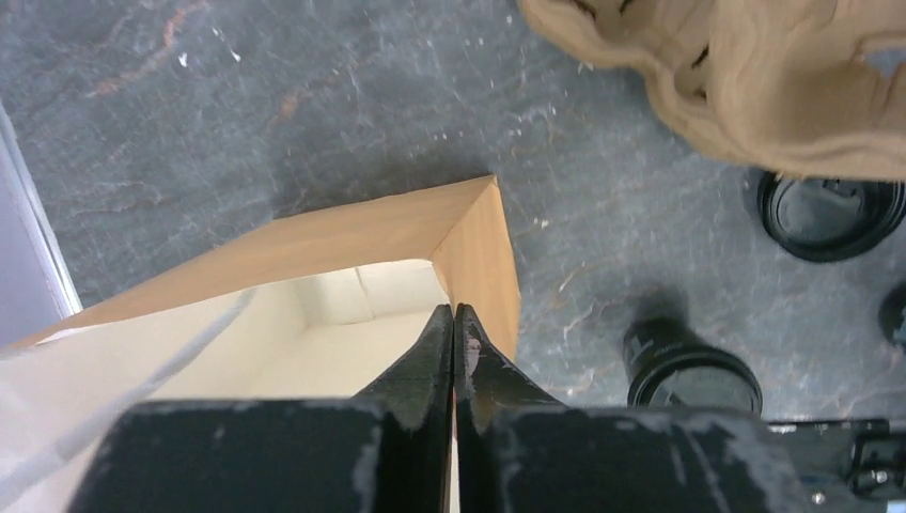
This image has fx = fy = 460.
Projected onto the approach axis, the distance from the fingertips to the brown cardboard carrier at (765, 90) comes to 0.08 metres.
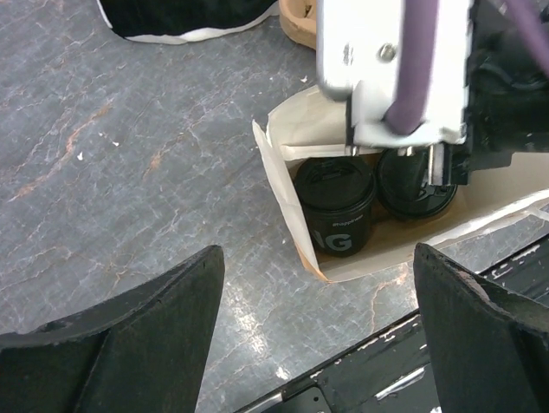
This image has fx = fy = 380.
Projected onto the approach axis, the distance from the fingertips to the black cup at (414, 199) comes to 0.17 metres.
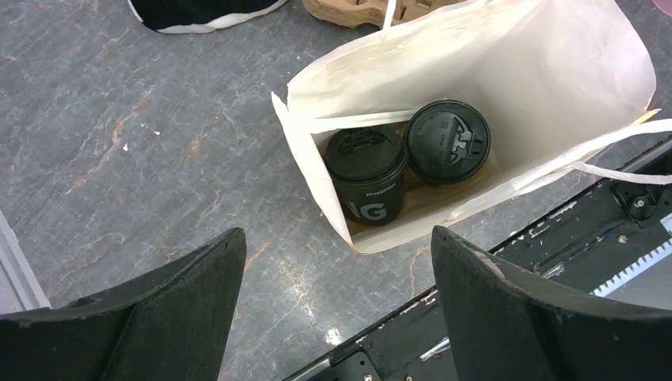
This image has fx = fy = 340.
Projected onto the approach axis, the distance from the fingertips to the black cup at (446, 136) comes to 0.19 metres.
